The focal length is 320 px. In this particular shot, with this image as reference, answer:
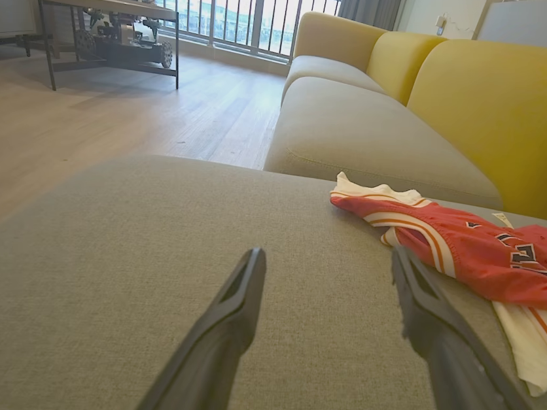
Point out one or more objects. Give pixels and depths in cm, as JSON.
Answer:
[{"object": "garment", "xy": [536, 275], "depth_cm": 24.2}]

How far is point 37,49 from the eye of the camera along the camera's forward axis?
8.521 feet

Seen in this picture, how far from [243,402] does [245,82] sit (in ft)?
9.951

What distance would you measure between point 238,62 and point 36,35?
1.781 m

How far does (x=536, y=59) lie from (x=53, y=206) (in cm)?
106.4

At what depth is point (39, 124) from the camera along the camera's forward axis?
4.790ft

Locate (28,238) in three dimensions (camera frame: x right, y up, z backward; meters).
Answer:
(-0.208, -0.029, -0.303)

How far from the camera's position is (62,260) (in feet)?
0.906

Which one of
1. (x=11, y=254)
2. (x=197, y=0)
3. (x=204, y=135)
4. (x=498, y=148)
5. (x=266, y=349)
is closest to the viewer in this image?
(x=266, y=349)

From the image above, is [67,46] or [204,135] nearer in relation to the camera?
[204,135]

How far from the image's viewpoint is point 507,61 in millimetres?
864

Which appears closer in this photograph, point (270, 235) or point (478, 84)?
point (270, 235)

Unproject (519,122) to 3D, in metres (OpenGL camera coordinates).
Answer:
(0.626, 0.217, -0.740)

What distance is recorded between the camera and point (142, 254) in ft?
0.940

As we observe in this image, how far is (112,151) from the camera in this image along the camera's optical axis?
4.406ft

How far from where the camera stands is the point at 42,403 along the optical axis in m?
0.179

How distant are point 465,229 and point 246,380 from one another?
0.824ft

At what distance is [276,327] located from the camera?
9.04 inches
